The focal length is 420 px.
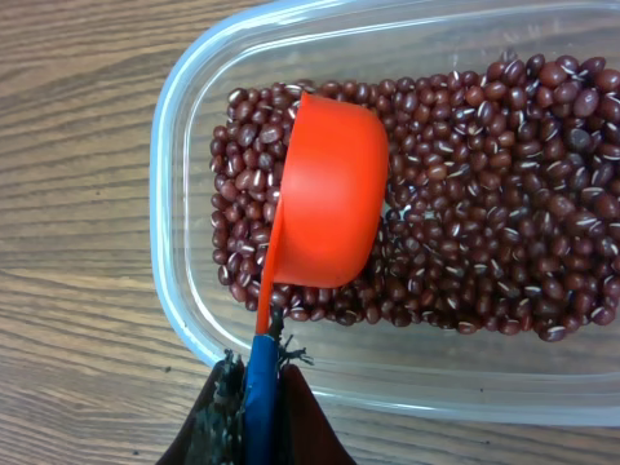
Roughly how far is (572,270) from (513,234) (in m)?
0.020

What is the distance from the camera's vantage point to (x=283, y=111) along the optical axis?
0.145m

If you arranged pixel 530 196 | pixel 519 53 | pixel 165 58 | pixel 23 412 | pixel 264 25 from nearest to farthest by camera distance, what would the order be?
1. pixel 264 25
2. pixel 530 196
3. pixel 519 53
4. pixel 165 58
5. pixel 23 412

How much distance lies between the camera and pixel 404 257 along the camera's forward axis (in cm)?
16.2

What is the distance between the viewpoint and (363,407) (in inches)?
7.47

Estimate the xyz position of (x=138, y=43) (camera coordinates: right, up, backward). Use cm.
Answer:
(-9.0, 10.0, -21.2)

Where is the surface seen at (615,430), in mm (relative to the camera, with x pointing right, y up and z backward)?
(116, -76, -172)

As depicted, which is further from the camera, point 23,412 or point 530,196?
point 23,412

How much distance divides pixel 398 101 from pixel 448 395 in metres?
0.123

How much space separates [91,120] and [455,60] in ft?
0.605

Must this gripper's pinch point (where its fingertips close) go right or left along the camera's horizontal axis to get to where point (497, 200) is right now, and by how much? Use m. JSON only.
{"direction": "right", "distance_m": 0.074}

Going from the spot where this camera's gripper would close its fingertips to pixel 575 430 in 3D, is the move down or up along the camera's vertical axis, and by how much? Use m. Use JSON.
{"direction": "down", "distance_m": 0.043}

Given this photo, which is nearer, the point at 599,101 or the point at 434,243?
the point at 599,101

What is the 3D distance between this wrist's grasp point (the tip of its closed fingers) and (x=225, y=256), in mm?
67

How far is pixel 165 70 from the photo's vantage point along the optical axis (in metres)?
0.209

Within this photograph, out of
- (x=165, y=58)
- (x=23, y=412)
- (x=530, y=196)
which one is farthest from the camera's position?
(x=23, y=412)

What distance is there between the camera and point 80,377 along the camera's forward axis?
222 mm

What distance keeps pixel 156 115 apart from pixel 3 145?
17.1 centimetres

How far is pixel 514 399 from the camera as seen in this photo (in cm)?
17.9

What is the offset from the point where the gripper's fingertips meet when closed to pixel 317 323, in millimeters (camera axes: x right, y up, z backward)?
(12, -7, -100)

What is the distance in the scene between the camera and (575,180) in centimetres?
14.0

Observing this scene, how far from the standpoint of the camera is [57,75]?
22.3cm

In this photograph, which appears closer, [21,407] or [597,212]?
[597,212]

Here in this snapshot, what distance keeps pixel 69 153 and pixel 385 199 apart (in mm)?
176

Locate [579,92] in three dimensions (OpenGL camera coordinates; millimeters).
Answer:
(82, 43, -135)

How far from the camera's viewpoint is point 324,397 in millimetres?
190

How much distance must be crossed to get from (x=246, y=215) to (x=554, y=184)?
0.339 ft
